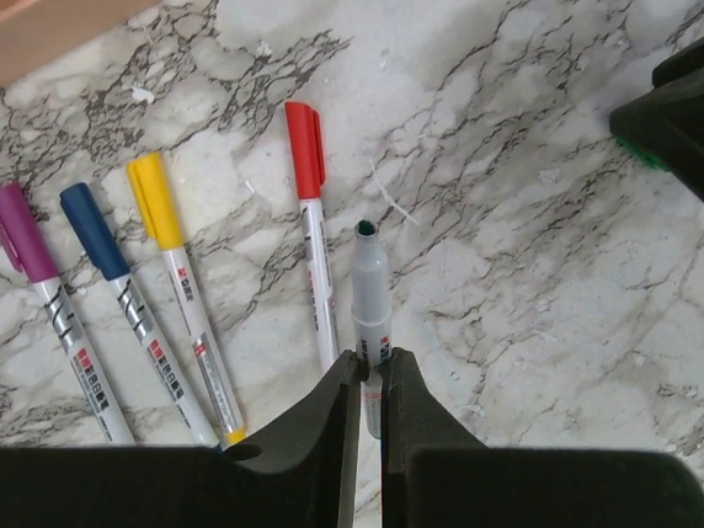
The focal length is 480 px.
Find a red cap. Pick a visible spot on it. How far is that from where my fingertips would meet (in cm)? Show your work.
Where the fingertips would meet: pixel (374, 362), depth ≈ 14.9 cm
Red cap: pixel (302, 117), depth ≈ 20.9 cm
Ahead = object depth - fingertip depth = 20.9 - 14.9 = 6.0 cm
Right of the fingertips ≈ -3.5 cm
Down from the fingertips ≈ -9.8 cm
Distance = sqrt(ahead^2 + right^2 + down^2) = sqrt(6.0^2 + (-3.5)^2 + (-9.8)^2) = 12.0 cm
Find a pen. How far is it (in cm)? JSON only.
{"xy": [20, 236], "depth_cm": 19.9}
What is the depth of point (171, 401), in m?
0.227
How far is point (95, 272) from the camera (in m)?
0.217
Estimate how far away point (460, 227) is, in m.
0.243
